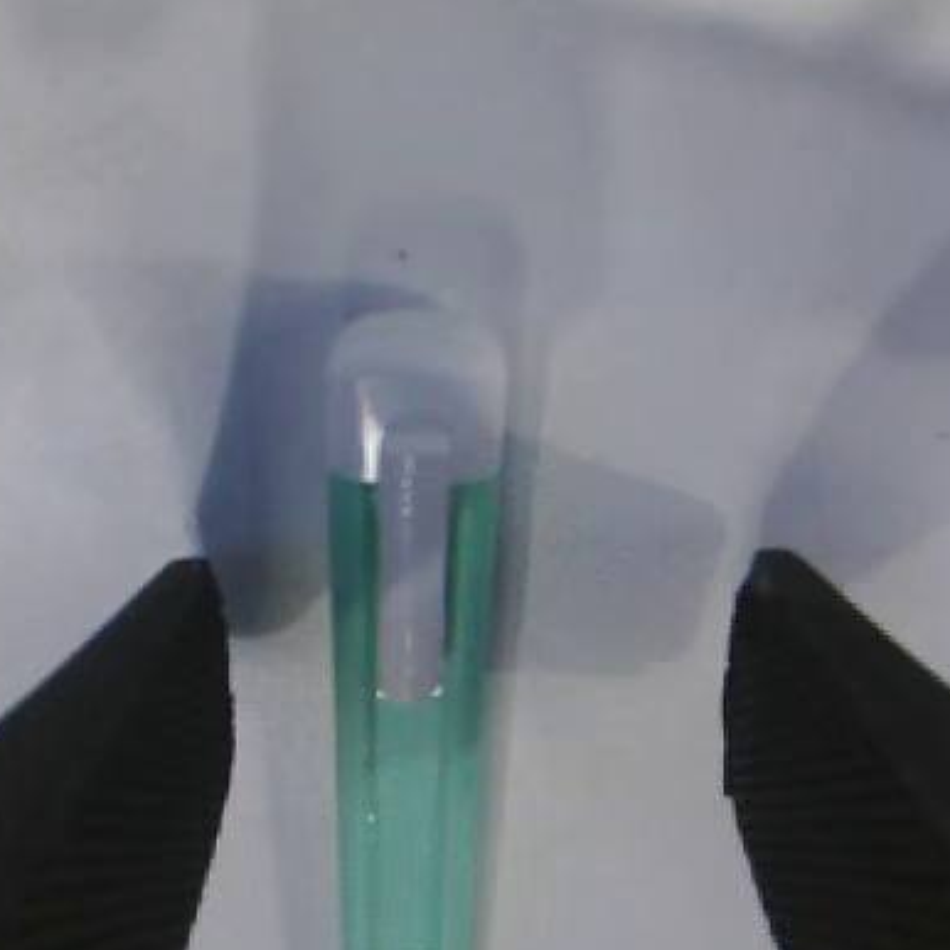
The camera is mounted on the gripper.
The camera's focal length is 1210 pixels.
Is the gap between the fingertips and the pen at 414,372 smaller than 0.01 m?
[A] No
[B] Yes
A
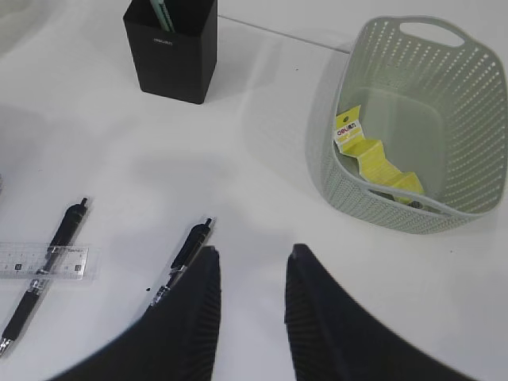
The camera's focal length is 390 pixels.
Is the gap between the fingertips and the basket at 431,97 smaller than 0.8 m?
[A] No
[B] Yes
B
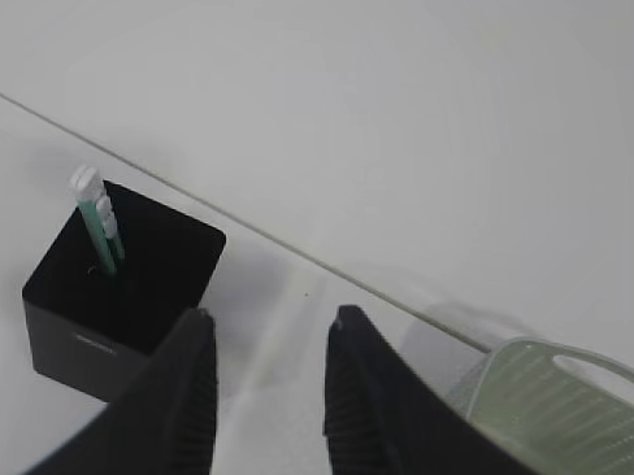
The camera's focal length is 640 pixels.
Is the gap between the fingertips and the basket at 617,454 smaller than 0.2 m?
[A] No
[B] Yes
A
